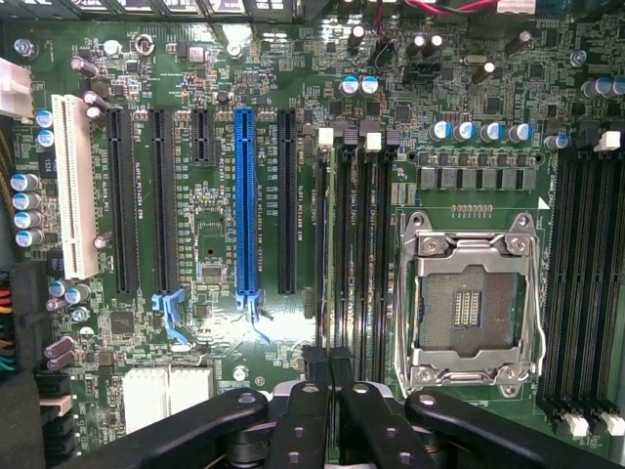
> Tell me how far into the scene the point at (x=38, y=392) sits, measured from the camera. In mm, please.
181 mm
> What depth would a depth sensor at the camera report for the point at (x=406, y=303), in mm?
204 mm
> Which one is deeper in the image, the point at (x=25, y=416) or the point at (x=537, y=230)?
the point at (x=537, y=230)
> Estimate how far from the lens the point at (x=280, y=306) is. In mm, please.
204 mm
